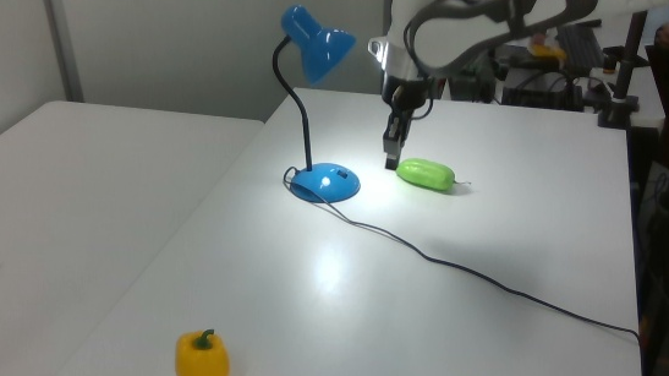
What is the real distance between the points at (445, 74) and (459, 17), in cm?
8.0
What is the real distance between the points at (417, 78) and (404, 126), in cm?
9.8
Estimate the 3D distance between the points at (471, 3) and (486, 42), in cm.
9.4
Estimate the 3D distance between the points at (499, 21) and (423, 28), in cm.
10.5
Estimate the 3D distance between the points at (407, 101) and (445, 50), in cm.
19.2
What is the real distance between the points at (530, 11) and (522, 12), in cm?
0.9
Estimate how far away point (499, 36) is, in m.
1.000
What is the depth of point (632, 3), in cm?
94.2
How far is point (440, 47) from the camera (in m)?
1.036
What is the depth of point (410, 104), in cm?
123.0
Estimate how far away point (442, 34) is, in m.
1.029
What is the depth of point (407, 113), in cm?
128.4
